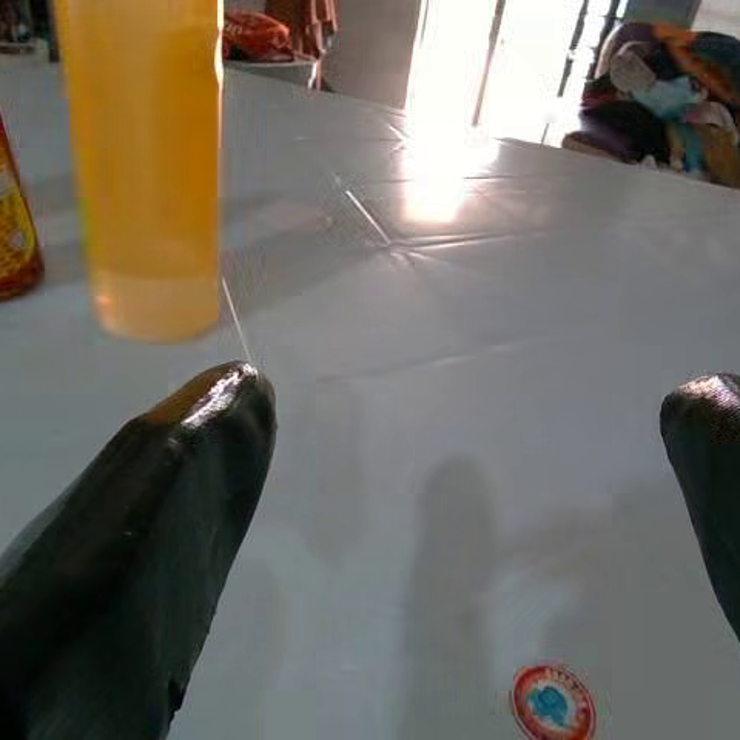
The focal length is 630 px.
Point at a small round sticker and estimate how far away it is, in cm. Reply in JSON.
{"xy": [552, 703], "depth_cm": 15.9}
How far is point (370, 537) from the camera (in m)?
0.192
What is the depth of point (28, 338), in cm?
24.4
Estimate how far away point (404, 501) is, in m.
0.207
